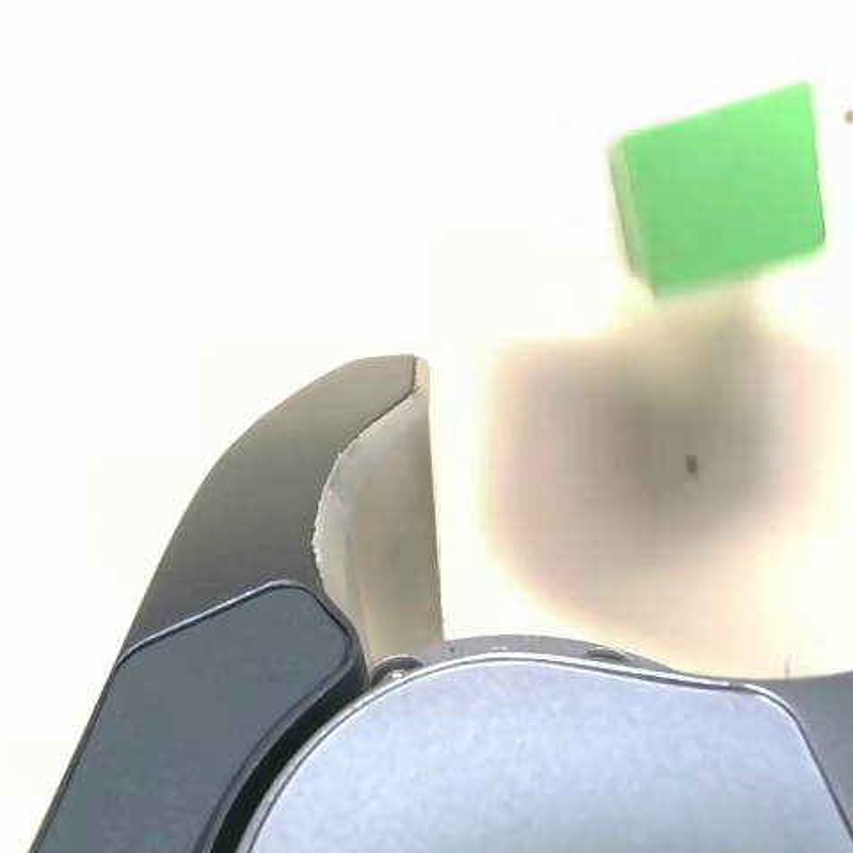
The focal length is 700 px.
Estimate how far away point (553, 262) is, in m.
0.210
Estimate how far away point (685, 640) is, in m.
0.250
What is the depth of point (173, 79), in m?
0.207
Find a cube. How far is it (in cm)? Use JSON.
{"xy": [720, 192], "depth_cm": 16.0}
